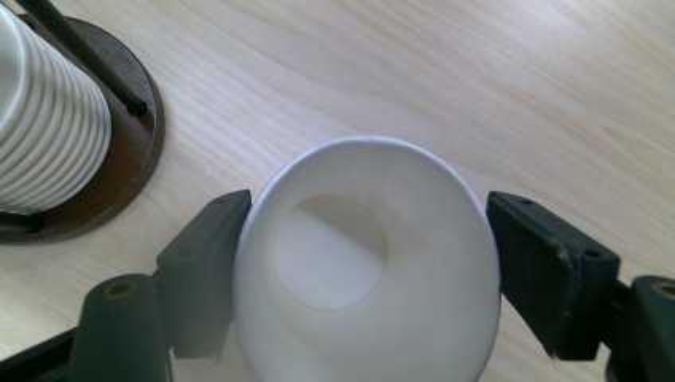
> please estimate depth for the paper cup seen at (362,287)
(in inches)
6.2 inches
